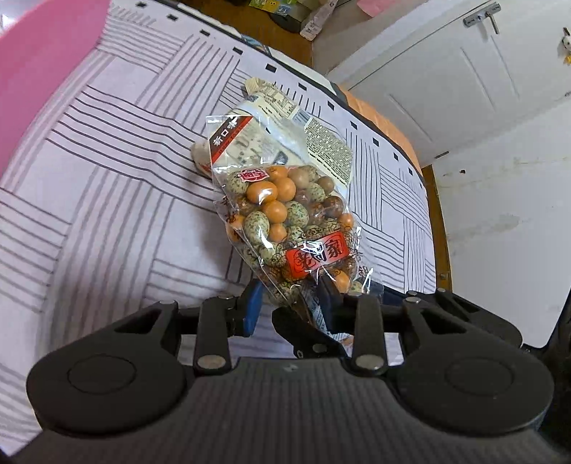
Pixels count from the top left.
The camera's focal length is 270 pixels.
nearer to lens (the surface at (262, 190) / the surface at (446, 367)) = the surface at (446, 367)
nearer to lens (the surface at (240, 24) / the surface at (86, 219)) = the surface at (86, 219)
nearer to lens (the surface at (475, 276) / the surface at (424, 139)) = the surface at (475, 276)
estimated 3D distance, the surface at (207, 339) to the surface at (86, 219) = 15 cm
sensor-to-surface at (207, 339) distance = 7 cm
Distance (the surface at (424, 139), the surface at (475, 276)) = 85 cm
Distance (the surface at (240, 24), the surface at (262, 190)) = 131 cm
